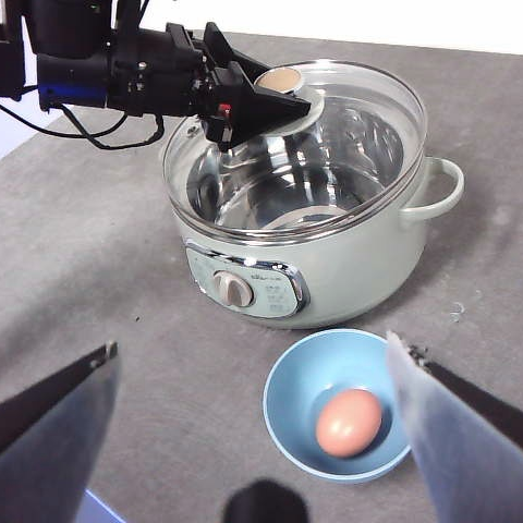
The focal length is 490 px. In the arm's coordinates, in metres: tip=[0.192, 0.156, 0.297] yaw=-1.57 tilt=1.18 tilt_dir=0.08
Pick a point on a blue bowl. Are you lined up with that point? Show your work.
Blue bowl: at (330, 362)
Spot straight below the gripper: below the image
Error right in the image ≈ 0.020 m
Error up in the image ≈ 0.161 m
Image right, in the arm's axes = (cos(yaw), sin(yaw)) = (cos(-1.57), sin(-1.57)) = (0.001, -1.000)
Image up, in the arm's axes = (-sin(yaw), cos(yaw)) = (1.000, 0.001)
Move = error right × image right + error up × image up = 0.020 × (0.001, -1.000) + 0.161 × (1.000, 0.001) = (0.161, -0.020) m
Target = tip + move = (0.192, 0.156) + (0.161, -0.020) = (0.353, 0.136) m
Distance to move = √(0.161² + (-0.020)²) = 0.162 m
Lined up (within 0.02 m)? 0.162 ≥ 0.02, so no
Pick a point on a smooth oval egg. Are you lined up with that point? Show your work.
Smooth oval egg: at (348, 427)
Spot straight below the gripper: below the image
Error right in the image ≈ 0.027 m
Error up in the image ≈ 0.101 m
Image right, in the arm's axes = (cos(yaw), sin(yaw)) = (cos(-1.57), sin(-1.57)) = (0.001, -1.000)
Image up, in the arm's axes = (-sin(yaw), cos(yaw)) = (1.000, 0.001)
Move = error right × image right + error up × image up = 0.027 × (0.001, -1.000) + 0.101 × (1.000, 0.001) = (0.101, -0.027) m
Target = tip + move = (0.192, 0.156) + (0.101, -0.027) = (0.293, 0.129) m
Distance to move = √(0.101² + (-0.027)²) = 0.105 m
Lined up (within 0.02 m)? 0.105 ≥ 0.02, so no
